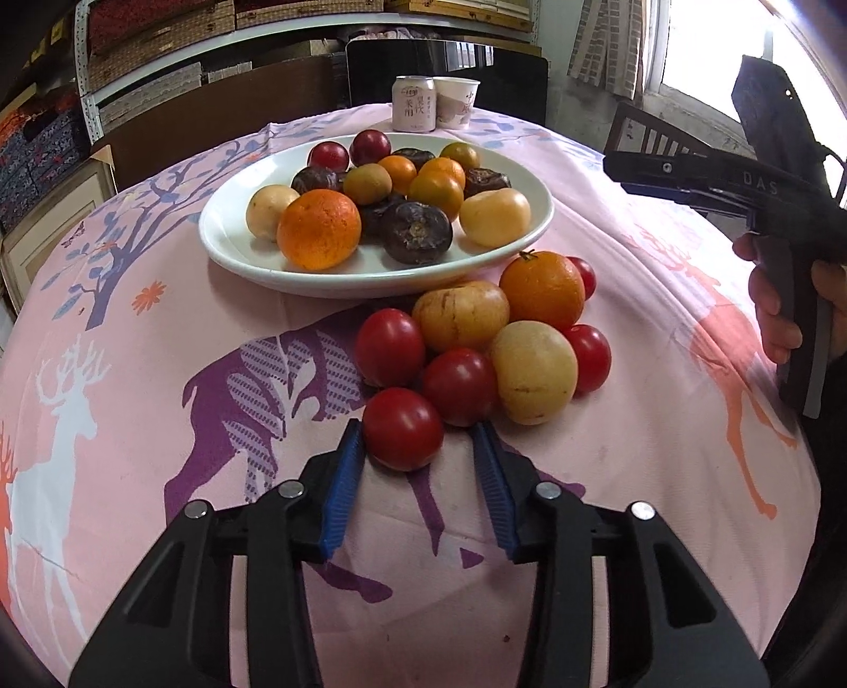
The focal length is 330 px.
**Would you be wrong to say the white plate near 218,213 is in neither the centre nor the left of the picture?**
yes

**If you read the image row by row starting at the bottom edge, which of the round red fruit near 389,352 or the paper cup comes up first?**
the round red fruit

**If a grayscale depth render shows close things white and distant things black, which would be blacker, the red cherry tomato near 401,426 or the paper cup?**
the paper cup

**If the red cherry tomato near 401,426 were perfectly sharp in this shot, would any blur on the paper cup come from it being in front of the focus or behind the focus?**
behind the focus

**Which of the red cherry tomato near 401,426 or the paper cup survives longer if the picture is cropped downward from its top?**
the red cherry tomato

